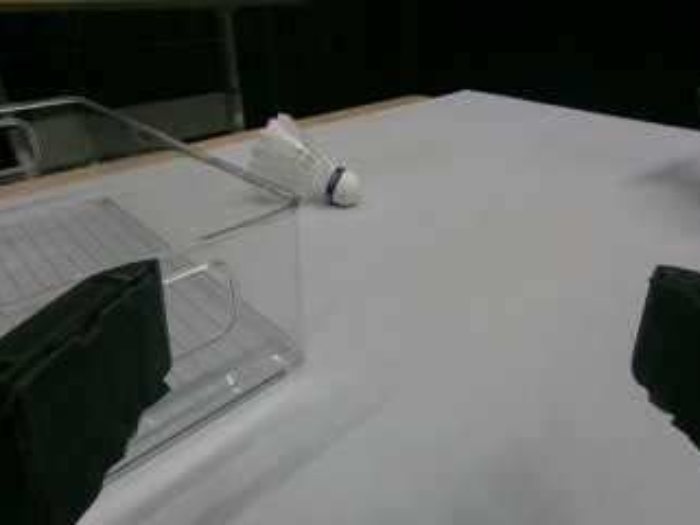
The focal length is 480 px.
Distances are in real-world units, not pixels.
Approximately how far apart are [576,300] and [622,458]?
10.3cm

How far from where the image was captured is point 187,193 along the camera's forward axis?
0.246 metres

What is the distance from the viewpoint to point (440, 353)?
222 mm

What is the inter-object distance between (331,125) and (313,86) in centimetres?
107.6

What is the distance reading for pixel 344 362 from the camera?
21.7cm

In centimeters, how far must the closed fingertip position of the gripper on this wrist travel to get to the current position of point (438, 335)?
12.7

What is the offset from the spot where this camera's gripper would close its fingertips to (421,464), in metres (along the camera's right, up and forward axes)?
(0.014, -0.066, 0.057)

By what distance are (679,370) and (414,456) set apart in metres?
0.114

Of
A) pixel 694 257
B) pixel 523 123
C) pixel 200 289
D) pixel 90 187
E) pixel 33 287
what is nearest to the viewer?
pixel 200 289

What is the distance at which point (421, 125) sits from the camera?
1.836 ft

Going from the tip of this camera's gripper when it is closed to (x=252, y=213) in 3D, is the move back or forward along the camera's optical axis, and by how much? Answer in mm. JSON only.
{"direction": "forward", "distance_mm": 88}

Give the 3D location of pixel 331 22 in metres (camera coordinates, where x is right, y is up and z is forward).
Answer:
(-0.057, 0.738, 1.458)

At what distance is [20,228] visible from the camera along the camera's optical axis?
0.329 m

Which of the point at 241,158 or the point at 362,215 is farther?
the point at 241,158

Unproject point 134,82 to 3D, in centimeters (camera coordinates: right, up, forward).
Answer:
(-69.1, 58.0, 152.7)

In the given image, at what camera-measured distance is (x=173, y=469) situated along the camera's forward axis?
0.170 meters

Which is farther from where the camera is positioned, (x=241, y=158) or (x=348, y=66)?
(x=348, y=66)

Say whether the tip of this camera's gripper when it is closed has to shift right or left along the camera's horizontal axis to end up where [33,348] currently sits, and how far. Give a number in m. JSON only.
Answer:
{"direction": "left", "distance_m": 0.050}

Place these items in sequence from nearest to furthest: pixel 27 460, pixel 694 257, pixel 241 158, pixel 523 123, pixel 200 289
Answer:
pixel 27 460
pixel 200 289
pixel 694 257
pixel 241 158
pixel 523 123

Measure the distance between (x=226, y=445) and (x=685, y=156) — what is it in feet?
1.674

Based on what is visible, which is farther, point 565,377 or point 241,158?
point 241,158

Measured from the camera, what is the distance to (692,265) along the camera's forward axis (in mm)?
289

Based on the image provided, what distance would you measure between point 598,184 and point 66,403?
0.433 metres

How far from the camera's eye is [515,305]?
25.4 centimetres

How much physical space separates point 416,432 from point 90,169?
319mm

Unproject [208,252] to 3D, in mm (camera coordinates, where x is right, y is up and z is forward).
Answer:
(-48, 3, 162)

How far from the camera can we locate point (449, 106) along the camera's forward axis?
646mm
